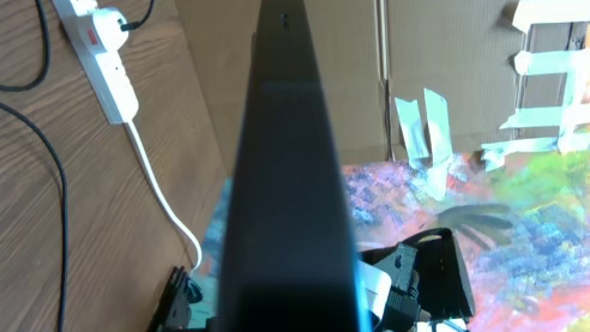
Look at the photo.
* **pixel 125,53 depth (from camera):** 62.0 centimeters
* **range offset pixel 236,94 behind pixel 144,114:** 29.2 centimeters
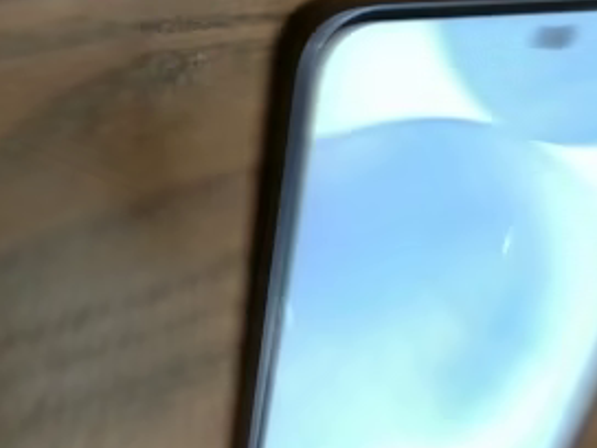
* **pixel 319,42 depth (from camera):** 9.5 centimeters
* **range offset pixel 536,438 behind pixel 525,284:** 2.8 centimeters
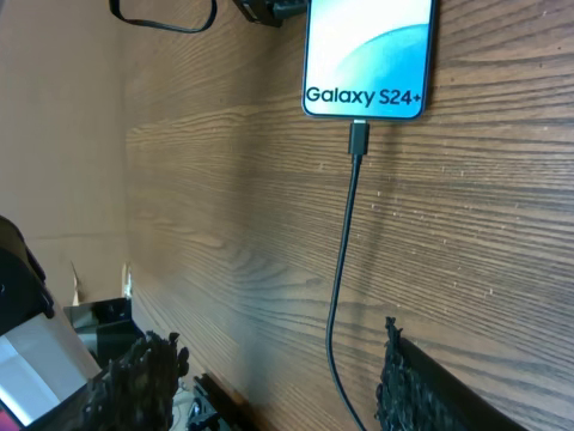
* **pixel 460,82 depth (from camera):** 22.8 centimeters
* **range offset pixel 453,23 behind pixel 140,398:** 15.8 centimeters
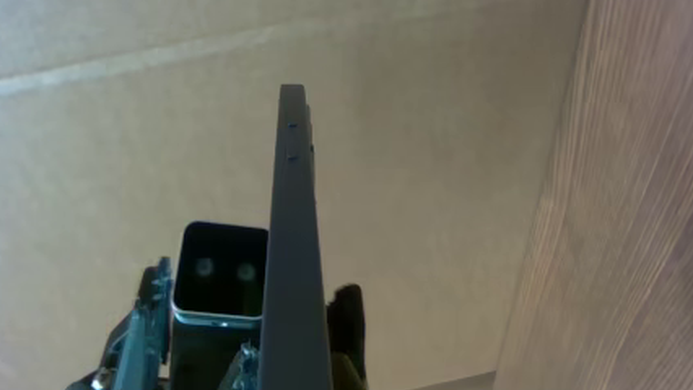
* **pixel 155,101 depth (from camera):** 41.7 centimeters
